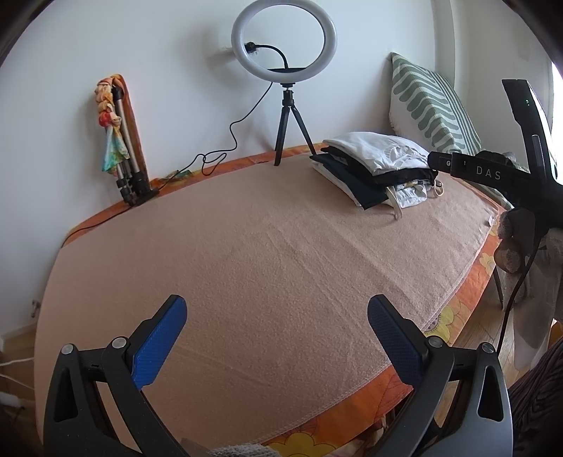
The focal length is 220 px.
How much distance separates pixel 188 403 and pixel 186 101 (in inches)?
23.61

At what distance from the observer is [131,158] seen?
40.7 centimetres

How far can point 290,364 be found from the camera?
0.603ft

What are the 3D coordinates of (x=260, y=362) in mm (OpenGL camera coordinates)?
(-17, -128, -186)

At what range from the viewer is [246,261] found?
0.953ft

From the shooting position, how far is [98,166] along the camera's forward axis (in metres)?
0.405

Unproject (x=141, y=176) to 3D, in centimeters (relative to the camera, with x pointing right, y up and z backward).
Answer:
(-33.3, 14.0, -44.1)

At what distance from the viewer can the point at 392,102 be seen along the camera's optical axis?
678 mm

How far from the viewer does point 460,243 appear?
289 millimetres

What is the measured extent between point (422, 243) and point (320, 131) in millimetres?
540

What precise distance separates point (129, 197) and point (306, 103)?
23.09 inches

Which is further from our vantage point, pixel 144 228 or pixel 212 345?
pixel 144 228

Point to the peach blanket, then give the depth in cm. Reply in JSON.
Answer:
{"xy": [267, 253], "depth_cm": 30.1}

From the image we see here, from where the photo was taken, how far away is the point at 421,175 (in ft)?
1.266

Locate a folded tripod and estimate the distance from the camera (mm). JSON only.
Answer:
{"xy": [128, 140], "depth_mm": 382}

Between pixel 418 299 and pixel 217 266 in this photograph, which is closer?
pixel 418 299

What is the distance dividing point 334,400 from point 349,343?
0.063 meters

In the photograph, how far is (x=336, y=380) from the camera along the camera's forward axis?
6.54 inches

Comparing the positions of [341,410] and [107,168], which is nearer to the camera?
[341,410]
